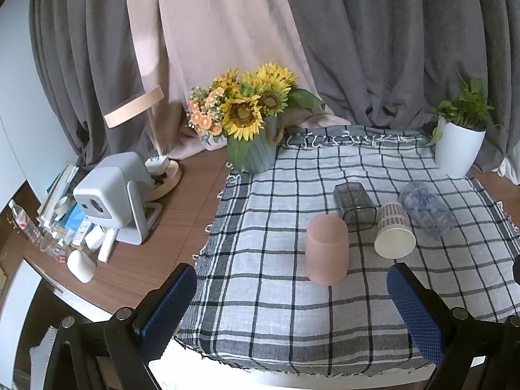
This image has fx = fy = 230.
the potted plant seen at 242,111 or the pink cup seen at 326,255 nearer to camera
It's the pink cup.

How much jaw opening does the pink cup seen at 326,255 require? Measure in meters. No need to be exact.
That'd be about 0.06 meters.

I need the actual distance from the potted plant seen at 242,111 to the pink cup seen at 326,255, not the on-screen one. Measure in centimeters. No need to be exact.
That's roughly 32 centimeters.

